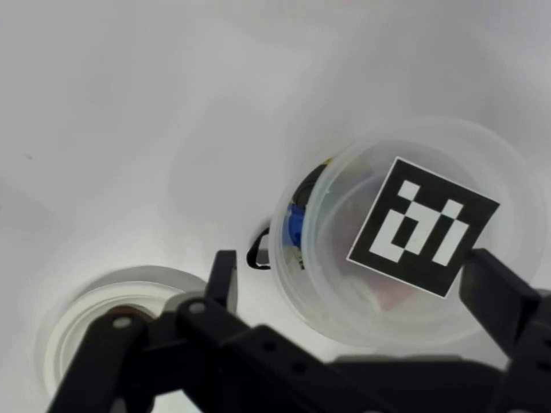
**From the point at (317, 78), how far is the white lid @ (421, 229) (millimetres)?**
119 millimeters.

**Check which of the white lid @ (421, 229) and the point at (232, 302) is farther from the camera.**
The white lid @ (421, 229).

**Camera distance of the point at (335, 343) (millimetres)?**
323 millimeters.

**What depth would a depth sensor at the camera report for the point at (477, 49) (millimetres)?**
266 millimeters.

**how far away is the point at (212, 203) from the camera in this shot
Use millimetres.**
293 millimeters.

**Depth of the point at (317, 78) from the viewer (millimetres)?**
271 millimeters.

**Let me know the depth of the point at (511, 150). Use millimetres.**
282 millimeters.

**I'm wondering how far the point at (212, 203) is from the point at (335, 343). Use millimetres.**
143 millimeters.

